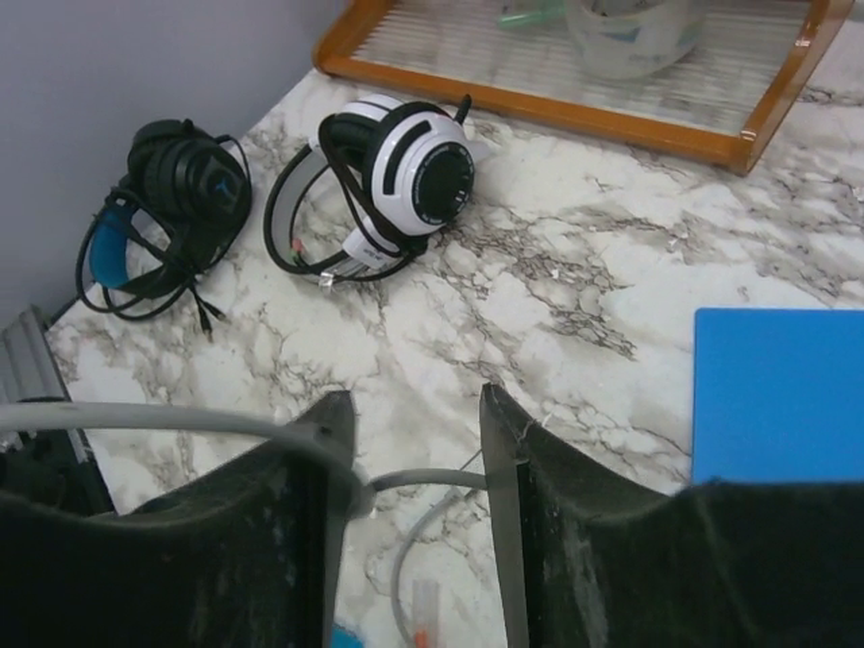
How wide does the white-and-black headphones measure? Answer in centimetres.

13.1 cm

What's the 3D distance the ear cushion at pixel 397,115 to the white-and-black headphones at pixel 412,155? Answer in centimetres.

3.8 cm

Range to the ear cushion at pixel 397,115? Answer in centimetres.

40.4 cm

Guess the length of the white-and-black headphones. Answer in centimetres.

18.8 cm

